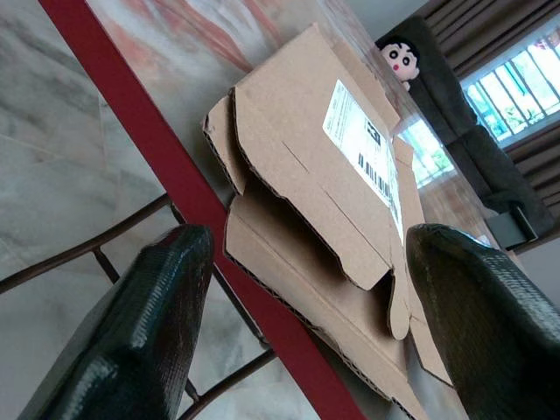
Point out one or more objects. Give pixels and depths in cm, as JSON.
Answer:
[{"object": "cardboard", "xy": [333, 185], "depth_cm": 15.9}]

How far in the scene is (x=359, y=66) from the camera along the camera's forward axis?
332 mm

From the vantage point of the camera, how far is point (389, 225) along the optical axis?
0.635ft

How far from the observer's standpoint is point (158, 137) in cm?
12.6

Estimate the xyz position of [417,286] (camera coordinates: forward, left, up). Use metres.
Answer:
(0.097, -0.037, -0.021)

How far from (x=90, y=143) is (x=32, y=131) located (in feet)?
0.44

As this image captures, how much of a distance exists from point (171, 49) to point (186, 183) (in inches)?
2.74

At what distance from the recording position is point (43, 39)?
41.08 inches

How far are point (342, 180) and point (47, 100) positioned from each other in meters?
1.06

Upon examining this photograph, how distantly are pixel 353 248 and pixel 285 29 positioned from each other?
0.759 ft

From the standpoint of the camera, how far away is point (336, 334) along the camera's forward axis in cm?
12.4

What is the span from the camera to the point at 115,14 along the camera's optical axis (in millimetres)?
138

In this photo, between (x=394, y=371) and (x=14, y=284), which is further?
(x=14, y=284)

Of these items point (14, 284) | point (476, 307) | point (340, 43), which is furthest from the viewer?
point (14, 284)

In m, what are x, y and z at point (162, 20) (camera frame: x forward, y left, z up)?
(0.161, 0.054, 0.085)

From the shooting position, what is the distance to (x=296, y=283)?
0.12 metres

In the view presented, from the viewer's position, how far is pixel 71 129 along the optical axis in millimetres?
962

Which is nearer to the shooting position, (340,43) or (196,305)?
(196,305)
